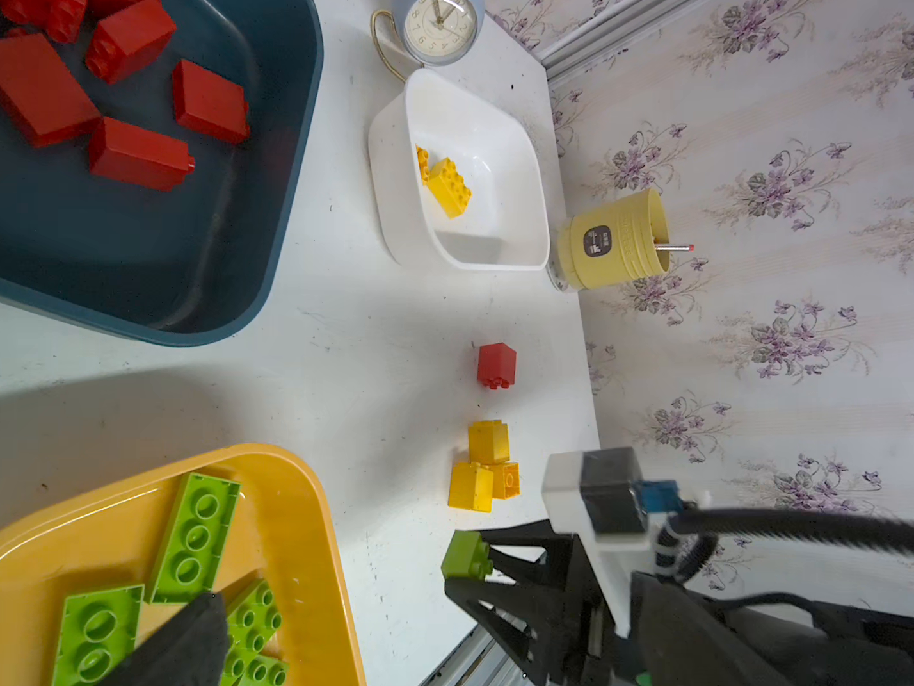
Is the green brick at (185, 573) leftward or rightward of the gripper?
left
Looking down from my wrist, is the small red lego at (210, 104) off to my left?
yes
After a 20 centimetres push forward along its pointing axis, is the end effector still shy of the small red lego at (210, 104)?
yes
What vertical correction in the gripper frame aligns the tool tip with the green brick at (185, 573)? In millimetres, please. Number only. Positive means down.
118
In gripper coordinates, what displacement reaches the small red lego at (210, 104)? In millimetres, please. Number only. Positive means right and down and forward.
[-140, -104, 252]
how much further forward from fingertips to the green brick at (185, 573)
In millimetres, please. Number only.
109
